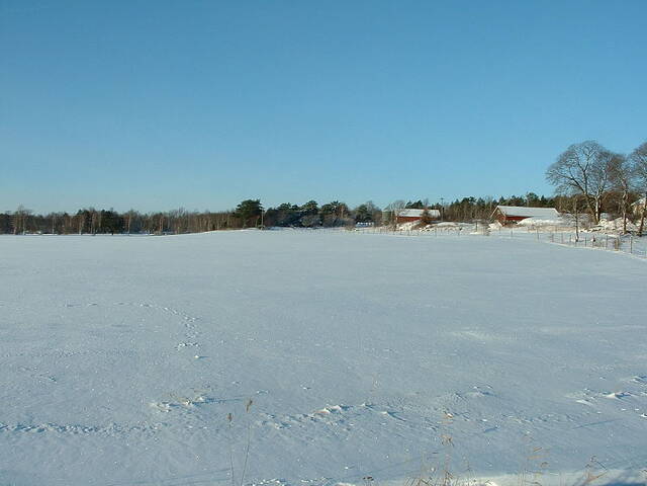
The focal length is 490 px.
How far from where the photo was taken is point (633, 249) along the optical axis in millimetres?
33031

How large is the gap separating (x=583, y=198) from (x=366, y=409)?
63.7 m

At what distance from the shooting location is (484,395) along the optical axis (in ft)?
18.1

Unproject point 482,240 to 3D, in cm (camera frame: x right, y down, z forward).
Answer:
(1289, -20, 3994)

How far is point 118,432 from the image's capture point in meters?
4.31

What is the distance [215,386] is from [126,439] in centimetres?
155

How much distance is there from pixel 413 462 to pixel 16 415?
3660 millimetres

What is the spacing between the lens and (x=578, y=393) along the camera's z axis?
561cm

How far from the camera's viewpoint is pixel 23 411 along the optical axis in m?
4.72

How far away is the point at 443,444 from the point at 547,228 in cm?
5752

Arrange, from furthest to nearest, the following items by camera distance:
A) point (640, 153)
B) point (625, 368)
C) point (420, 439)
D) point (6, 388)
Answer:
point (640, 153) > point (625, 368) > point (6, 388) > point (420, 439)

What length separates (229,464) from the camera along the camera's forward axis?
379cm

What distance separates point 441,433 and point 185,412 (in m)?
2.43

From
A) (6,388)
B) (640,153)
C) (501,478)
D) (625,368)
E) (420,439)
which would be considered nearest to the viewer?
(501,478)

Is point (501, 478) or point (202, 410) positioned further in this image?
point (202, 410)

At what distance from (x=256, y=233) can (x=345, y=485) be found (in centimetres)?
5100

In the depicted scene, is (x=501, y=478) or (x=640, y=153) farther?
(x=640, y=153)

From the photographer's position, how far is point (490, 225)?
209ft

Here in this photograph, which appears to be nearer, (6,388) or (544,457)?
(544,457)

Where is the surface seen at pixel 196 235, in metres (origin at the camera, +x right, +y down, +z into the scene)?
(-13.57, -0.81, 52.75)

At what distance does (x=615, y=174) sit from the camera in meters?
49.7

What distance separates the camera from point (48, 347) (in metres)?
7.16

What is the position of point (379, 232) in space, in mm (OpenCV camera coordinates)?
(7116, -1346, 62562)
